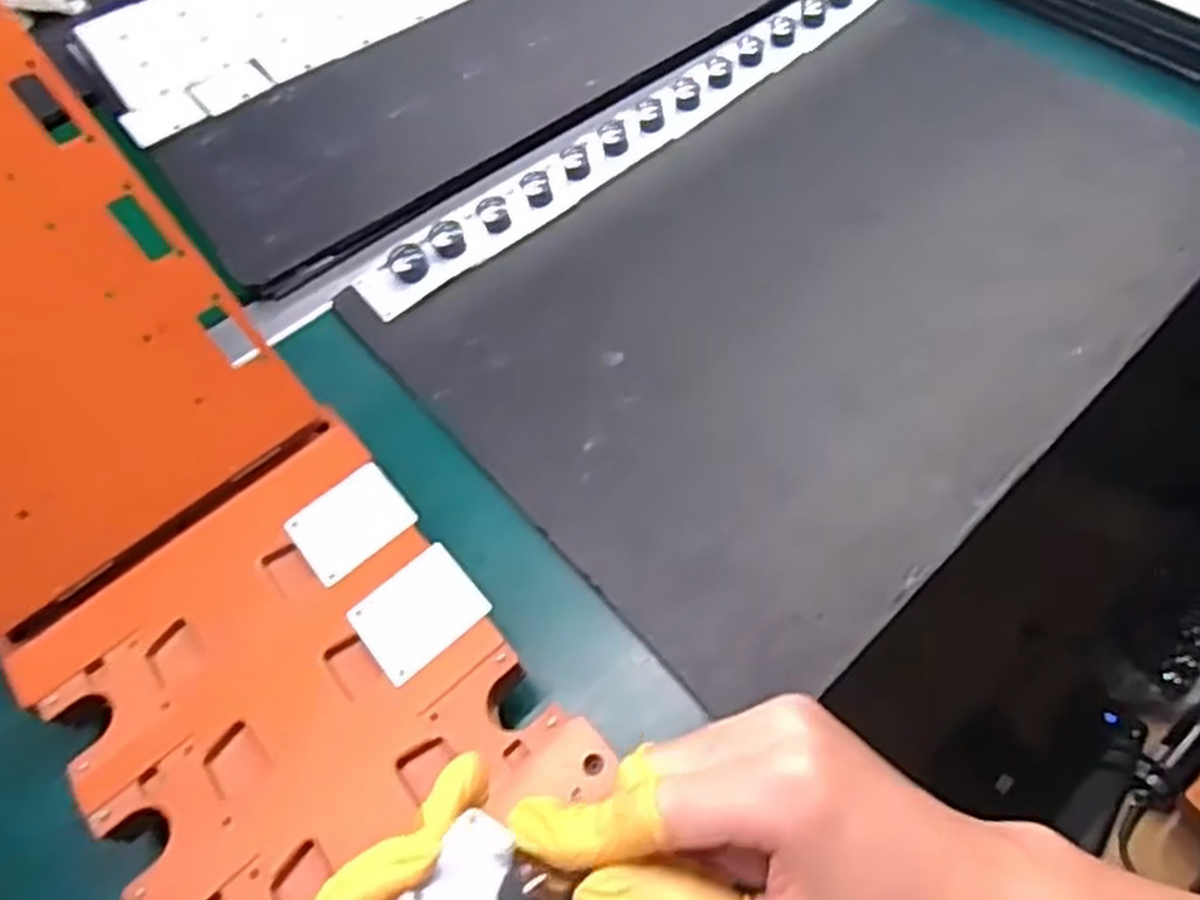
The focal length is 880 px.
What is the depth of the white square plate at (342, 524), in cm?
42.0
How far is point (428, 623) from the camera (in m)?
0.391
